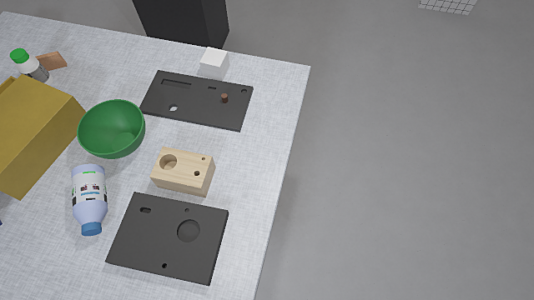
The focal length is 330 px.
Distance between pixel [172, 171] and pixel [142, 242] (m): 0.126
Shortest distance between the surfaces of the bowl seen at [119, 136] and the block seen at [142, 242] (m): 0.068
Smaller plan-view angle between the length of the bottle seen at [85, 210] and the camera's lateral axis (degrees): 73
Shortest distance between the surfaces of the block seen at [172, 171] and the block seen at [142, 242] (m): 0.020
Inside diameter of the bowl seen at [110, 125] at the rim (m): 0.115
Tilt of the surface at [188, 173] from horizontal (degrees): 0
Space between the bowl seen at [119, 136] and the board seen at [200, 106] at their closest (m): 0.031
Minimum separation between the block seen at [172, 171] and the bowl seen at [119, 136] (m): 0.042
